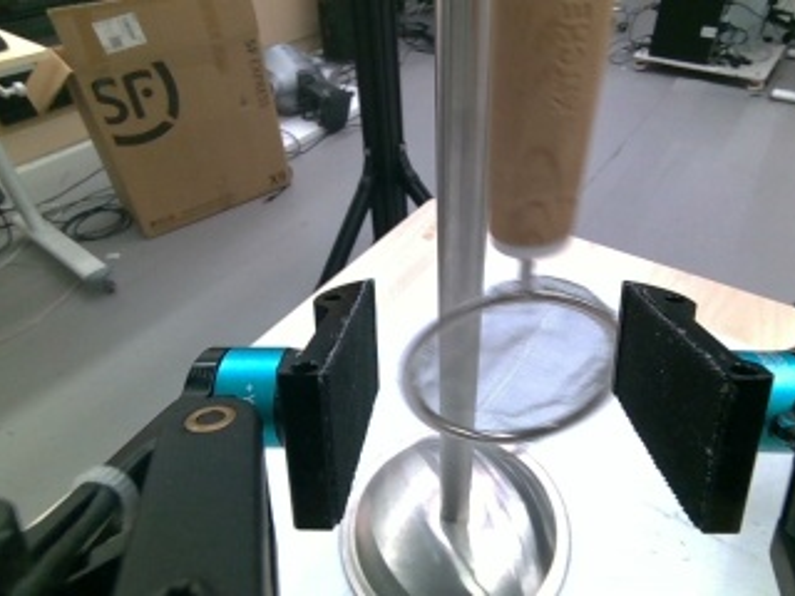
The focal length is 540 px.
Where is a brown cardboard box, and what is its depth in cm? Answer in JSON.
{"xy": [172, 95], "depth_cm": 154.5}
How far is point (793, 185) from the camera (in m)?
2.08
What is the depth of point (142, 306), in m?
1.48
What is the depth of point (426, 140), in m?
2.34
